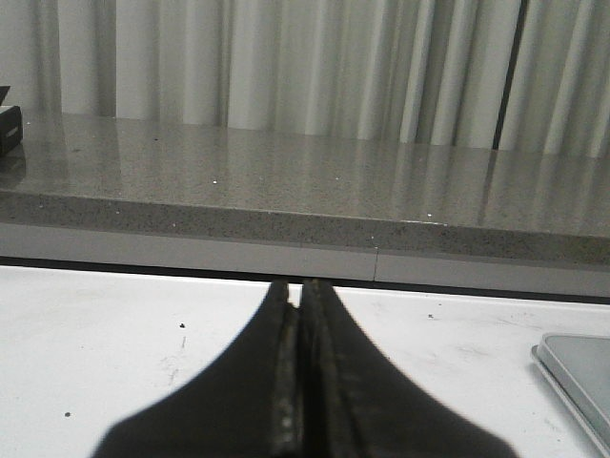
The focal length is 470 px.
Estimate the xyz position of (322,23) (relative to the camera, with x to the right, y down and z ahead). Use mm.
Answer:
(37, -404, 1030)

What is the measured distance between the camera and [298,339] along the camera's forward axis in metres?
0.111

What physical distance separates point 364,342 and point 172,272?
0.546 metres

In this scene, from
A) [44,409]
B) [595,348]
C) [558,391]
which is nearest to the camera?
[44,409]

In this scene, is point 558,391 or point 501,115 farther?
point 501,115

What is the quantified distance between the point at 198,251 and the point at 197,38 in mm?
643

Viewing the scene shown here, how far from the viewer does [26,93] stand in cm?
108.4

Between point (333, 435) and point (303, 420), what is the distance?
2.5 centimetres

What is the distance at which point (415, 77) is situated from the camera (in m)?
1.004

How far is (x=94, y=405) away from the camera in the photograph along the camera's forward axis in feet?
1.226

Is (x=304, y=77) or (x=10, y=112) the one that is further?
(x=304, y=77)

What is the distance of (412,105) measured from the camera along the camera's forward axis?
102.2 centimetres

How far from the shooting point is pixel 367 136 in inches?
44.50

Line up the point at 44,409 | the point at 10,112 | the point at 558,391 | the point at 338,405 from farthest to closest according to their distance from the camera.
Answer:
the point at 10,112
the point at 558,391
the point at 44,409
the point at 338,405

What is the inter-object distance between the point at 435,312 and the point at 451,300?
0.047 m

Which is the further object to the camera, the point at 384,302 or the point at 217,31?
the point at 217,31

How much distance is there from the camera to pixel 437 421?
6.3 centimetres

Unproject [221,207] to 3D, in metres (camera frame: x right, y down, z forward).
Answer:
(-0.103, 0.000, 0.573)

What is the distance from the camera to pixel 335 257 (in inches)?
23.60

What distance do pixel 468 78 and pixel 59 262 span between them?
2.913 ft

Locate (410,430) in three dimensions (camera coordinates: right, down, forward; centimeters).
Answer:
(1.3, 2.8, 6.0)

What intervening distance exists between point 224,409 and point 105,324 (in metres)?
0.469

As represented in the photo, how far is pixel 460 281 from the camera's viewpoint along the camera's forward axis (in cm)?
61.6
